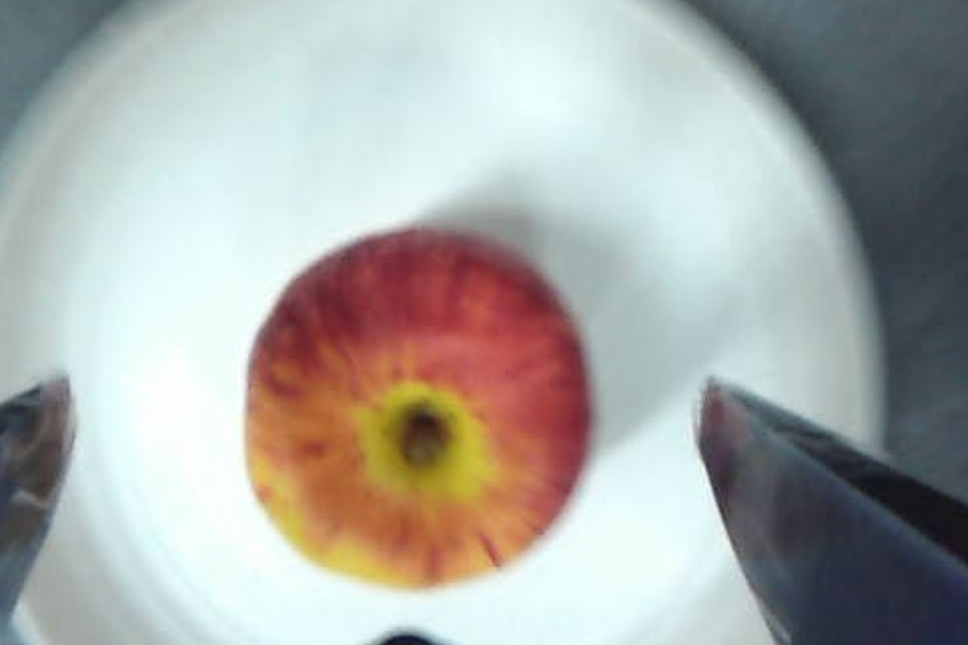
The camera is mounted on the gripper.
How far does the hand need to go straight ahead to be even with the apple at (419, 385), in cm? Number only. 1.7
